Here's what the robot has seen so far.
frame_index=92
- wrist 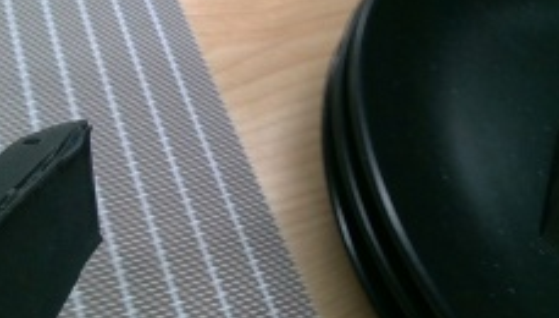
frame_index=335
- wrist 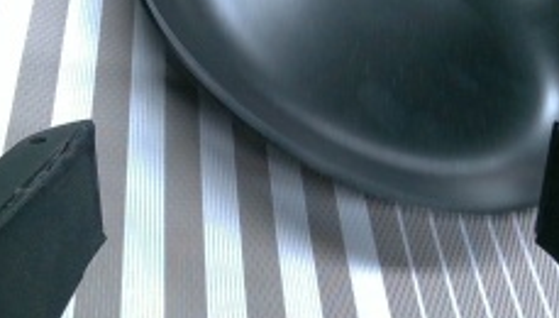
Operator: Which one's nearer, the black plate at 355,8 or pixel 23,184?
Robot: pixel 23,184
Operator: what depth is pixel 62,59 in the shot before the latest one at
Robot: 18.6 centimetres
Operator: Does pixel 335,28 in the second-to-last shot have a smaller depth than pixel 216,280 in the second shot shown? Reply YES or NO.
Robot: NO
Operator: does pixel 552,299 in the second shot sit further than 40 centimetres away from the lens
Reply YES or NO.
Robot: NO
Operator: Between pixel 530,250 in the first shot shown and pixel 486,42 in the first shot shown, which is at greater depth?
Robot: pixel 486,42 in the first shot shown
